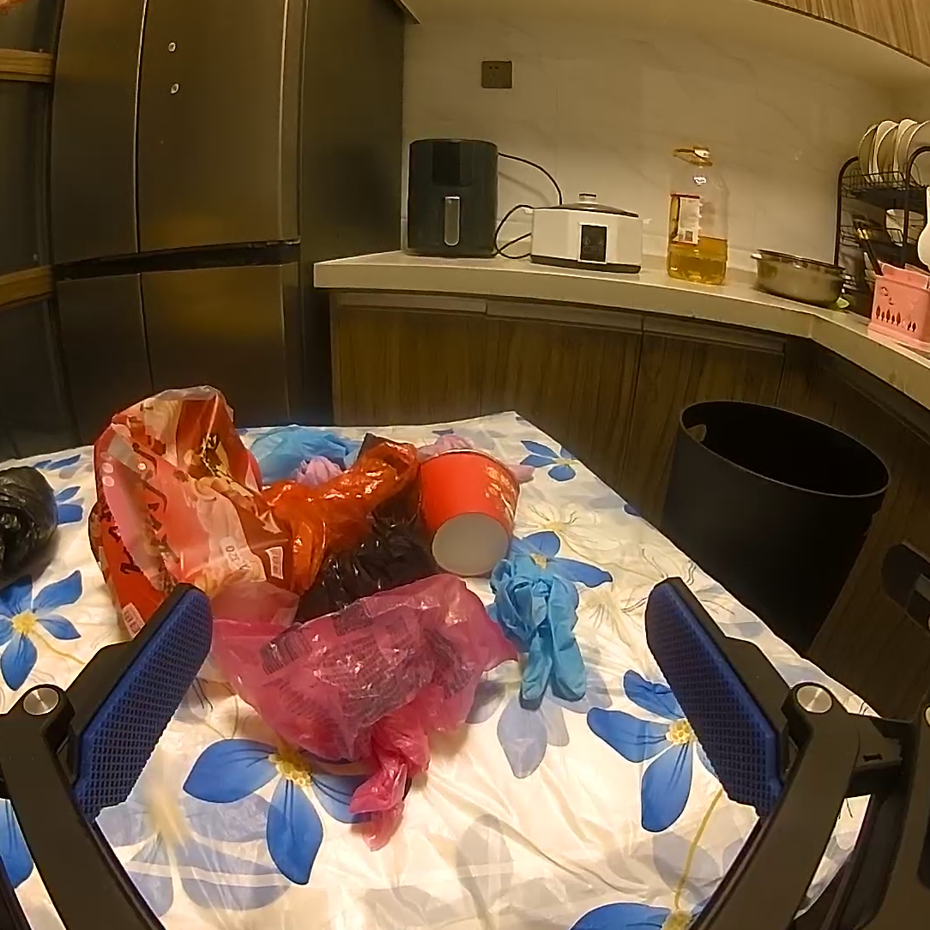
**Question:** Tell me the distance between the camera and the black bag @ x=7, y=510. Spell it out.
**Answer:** Two hundred eighty-nine millimetres.

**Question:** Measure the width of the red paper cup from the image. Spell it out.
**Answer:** Sixty-two millimetres.

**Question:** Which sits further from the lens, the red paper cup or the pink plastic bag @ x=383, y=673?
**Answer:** The red paper cup.

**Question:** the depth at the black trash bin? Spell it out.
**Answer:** Three hundred forty millimetres.

